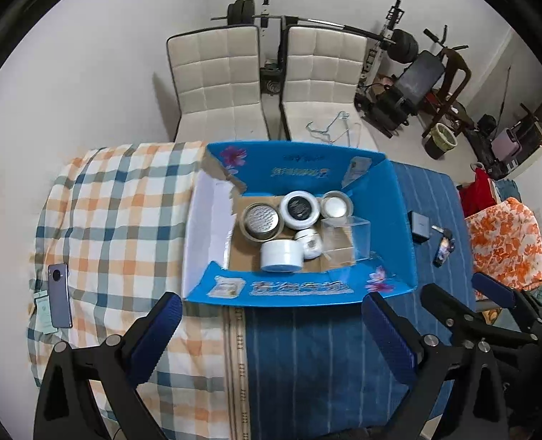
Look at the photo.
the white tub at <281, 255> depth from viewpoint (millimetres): 333
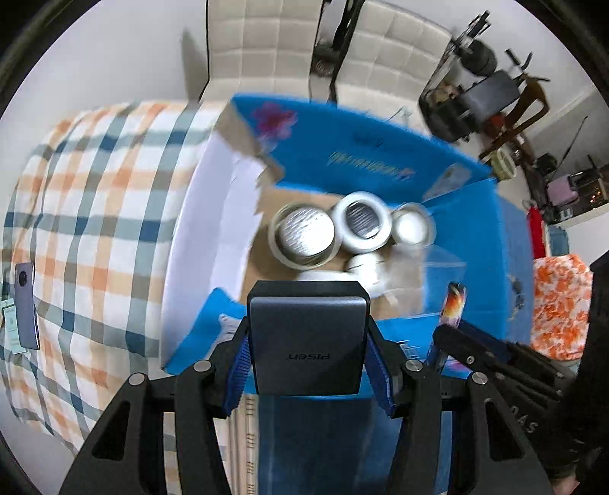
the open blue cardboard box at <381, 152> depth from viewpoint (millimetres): 234
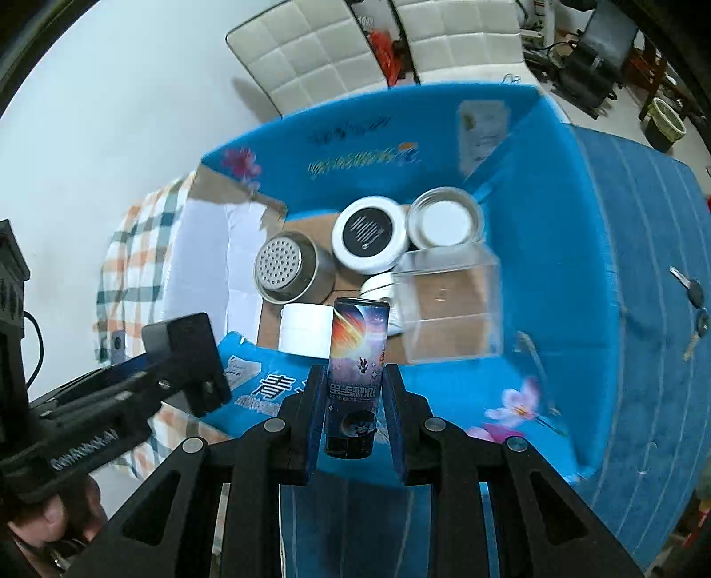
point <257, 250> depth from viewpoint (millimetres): 295
